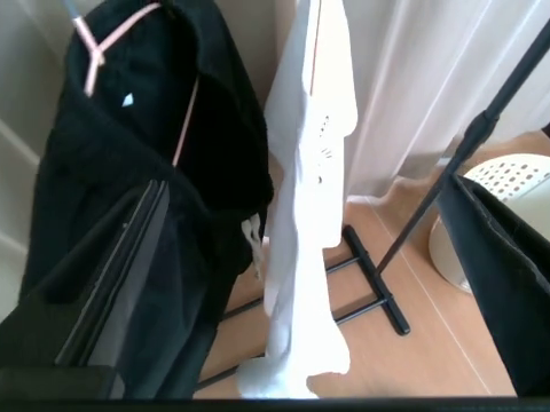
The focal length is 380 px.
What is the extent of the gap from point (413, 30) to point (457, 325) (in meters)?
0.91

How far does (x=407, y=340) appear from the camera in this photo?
45.29 inches

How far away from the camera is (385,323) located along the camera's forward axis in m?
1.18

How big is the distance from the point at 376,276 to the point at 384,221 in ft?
0.80

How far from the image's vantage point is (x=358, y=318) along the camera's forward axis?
1.19 m

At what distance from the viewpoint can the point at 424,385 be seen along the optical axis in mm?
1084

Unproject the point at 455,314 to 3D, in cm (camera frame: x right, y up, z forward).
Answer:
(57.8, -34.7, 118.4)

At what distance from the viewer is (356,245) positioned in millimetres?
1297

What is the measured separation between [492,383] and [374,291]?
16.49 inches

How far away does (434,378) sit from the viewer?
3.580 ft

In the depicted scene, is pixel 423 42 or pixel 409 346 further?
pixel 409 346

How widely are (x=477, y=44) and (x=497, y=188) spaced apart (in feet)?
2.00

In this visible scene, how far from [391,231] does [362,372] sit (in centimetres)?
50.0

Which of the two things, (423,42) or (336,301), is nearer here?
(423,42)

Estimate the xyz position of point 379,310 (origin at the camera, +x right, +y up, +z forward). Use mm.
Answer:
(340, -340, 1203)

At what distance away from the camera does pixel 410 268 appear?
1.27 meters

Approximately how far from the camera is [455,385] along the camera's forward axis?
1078 millimetres

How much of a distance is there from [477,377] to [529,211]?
547 millimetres

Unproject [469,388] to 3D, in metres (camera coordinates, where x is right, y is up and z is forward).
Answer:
(0.566, -0.533, 1.072)

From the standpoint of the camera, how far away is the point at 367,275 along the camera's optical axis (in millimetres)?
1250
